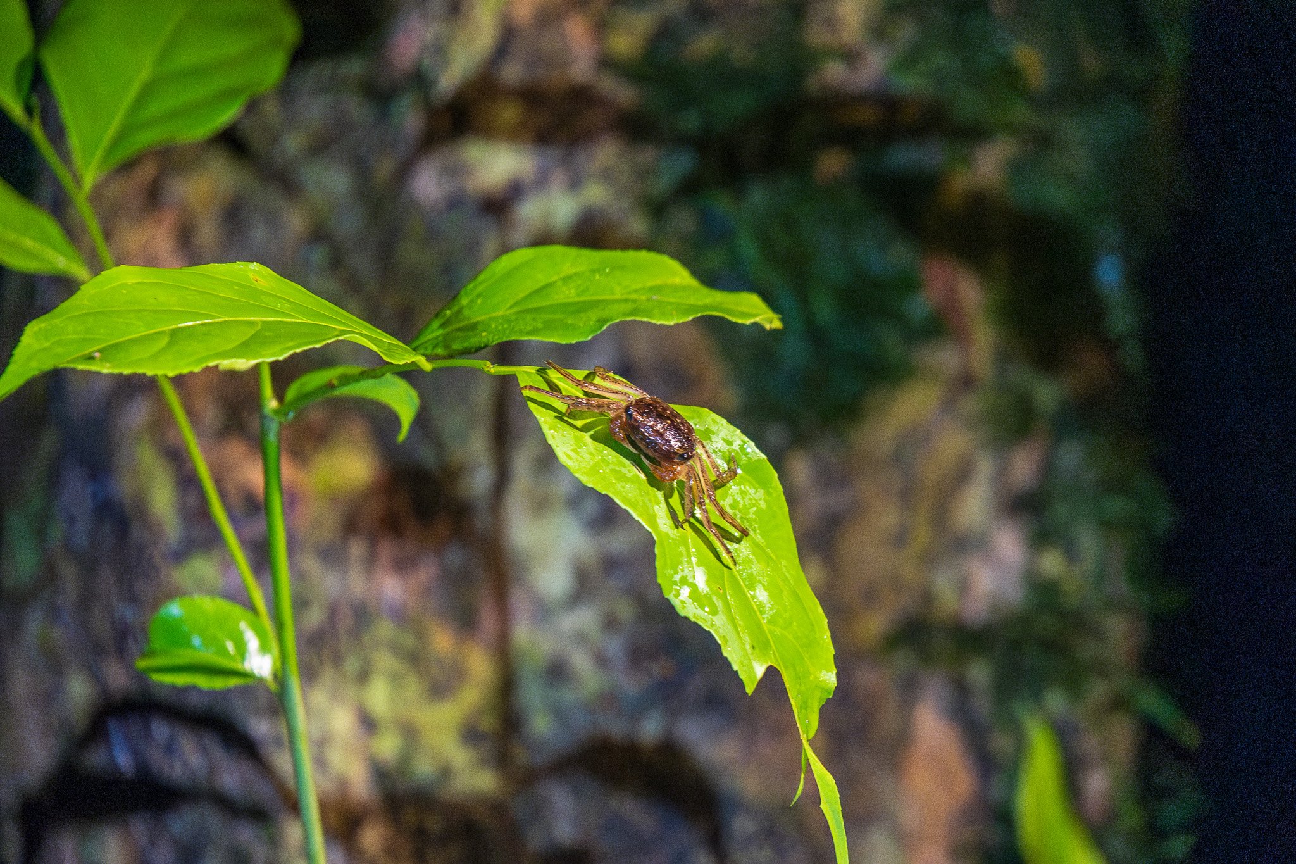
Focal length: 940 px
Figure out the length of the green leaf at (577, 298). Answer in centimeters.
=> 5.9 cm
The leaf with water droplet at (209, 645): how wide in centimeters?
=> 1.9 cm
What's the distance between the leaf with water droplet at (209, 645) and the green leaf at (577, 298) in centimeters?
=> 11.0 cm
Of the green stem at (214, 500) and the green leaf at (577, 298), which lies nearer to the camera?
=> the green leaf
